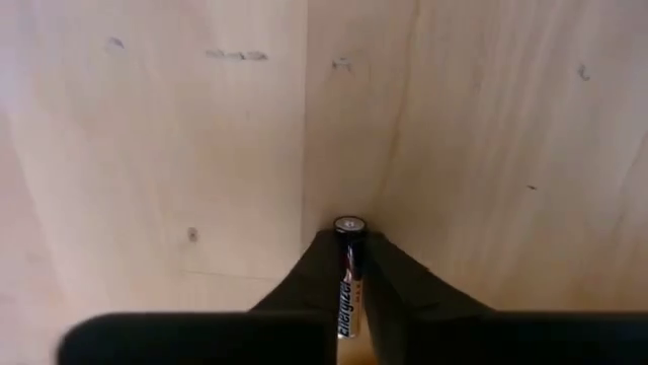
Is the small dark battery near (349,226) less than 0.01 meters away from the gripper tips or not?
nope
